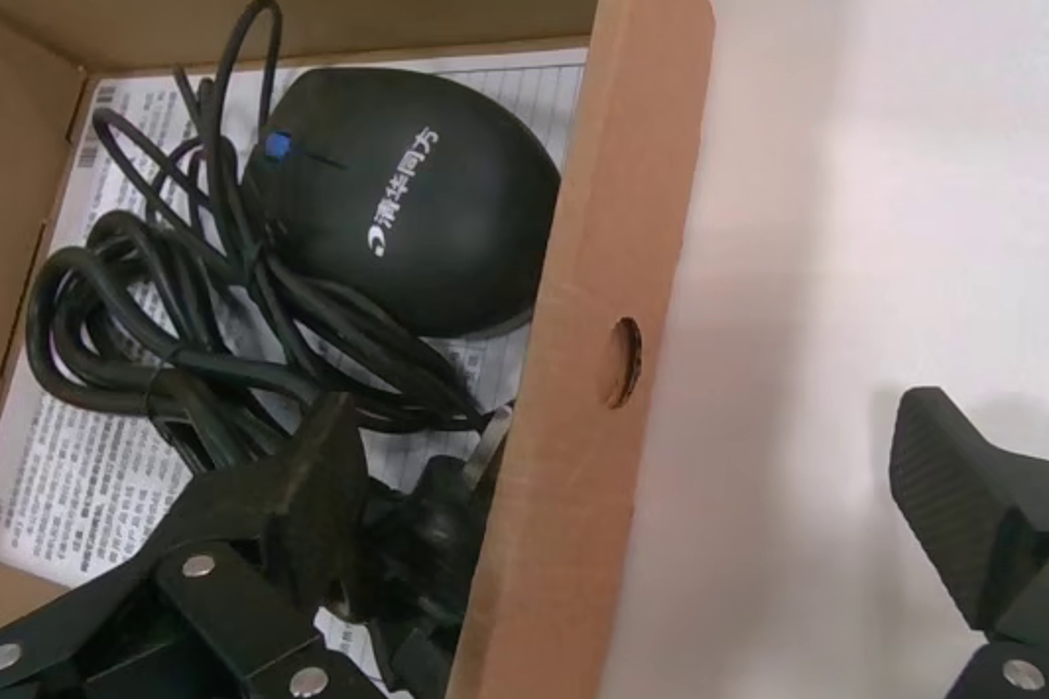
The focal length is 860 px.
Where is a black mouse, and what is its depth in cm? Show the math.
Location: (404, 178)
Endpoints: (361, 293), (464, 87)
Apparent size = sqrt((464 - 361)**2 + (293 - 87)**2) = 230 px
Physical size ~ 5.3 cm
Depth = focal length * physical size / apparent size = 860 * 5.3 / 230 = 19.8 cm
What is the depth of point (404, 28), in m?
0.235
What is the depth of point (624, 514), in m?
0.192
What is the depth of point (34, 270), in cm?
29.0
